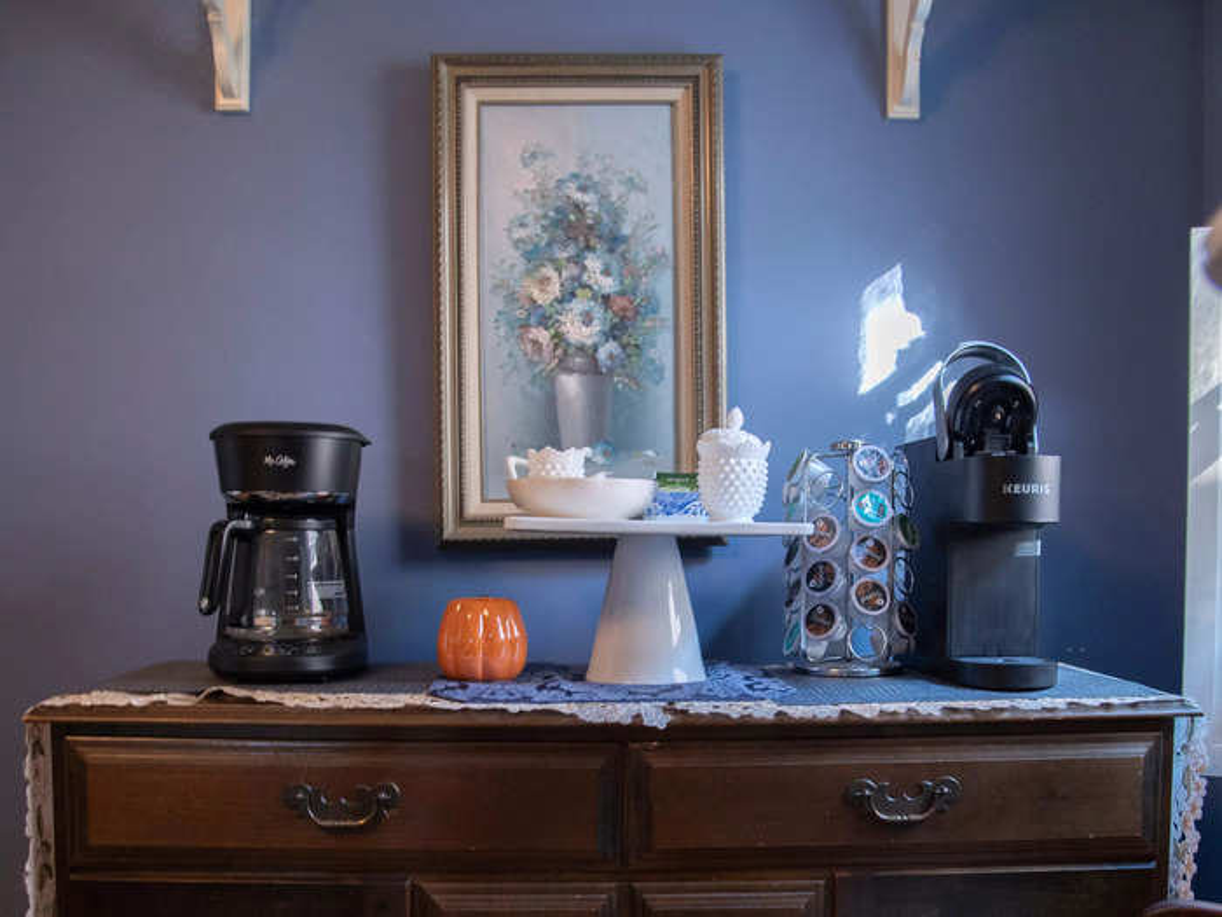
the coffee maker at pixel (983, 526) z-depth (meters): 1.45
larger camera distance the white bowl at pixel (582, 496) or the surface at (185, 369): surface at (185, 369)
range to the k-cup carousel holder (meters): 1.56
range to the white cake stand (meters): 1.46
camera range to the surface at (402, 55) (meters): 1.74
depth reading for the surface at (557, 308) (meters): 1.72
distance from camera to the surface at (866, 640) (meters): 1.55
